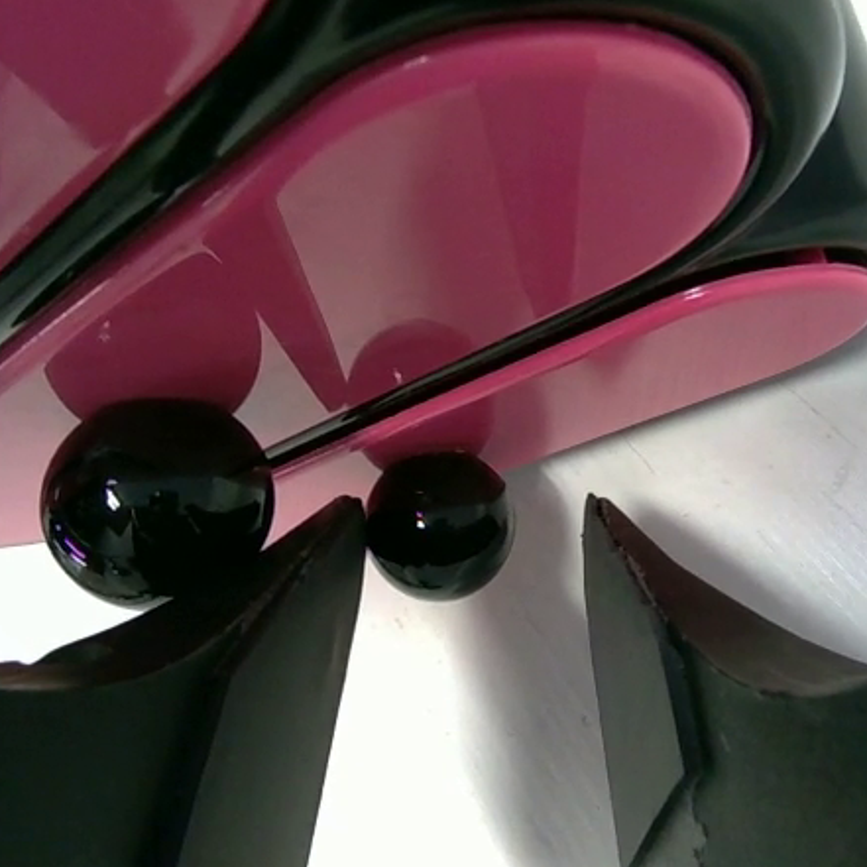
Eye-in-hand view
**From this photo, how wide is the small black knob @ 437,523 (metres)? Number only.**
0.027

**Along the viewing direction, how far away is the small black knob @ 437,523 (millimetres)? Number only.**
135

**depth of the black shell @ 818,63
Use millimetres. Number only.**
68

